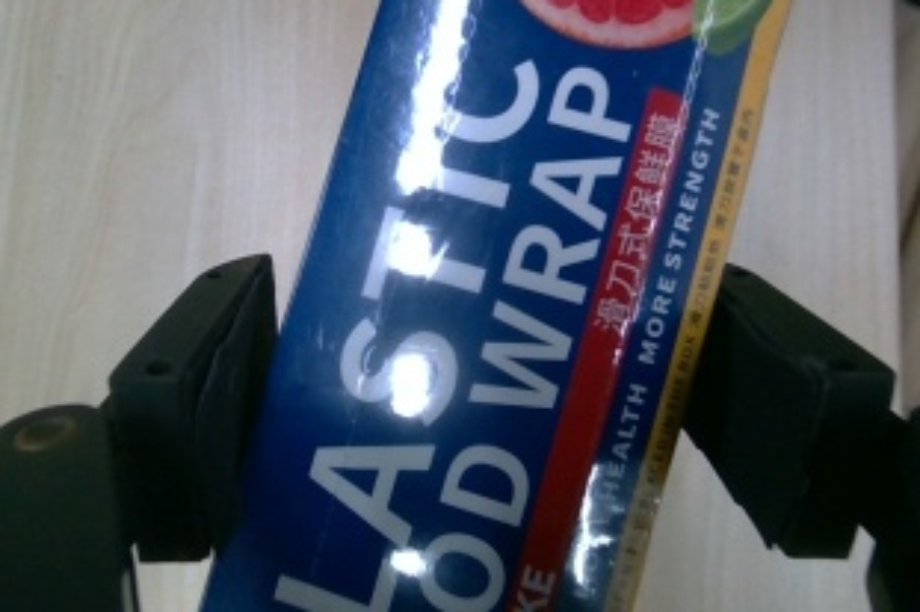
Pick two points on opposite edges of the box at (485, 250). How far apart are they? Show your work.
Actual span ≈ 4.4 cm
Endpoints: (319, 206), (708, 311)
Span in the image = √((708 - 319)² + (311 - 206)²) = 403 px
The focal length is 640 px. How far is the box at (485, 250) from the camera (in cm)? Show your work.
Depth = focal length · actual span / span in the image = 640 · 4.4 / 403 = 7.0 cm
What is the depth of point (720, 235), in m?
0.077
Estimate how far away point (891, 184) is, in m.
0.211
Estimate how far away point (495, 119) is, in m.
0.079
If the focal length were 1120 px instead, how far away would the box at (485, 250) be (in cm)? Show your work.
Depth = focal length · actual span / span in the image = 1120 · 4.4 / 403 = 12.2 cm
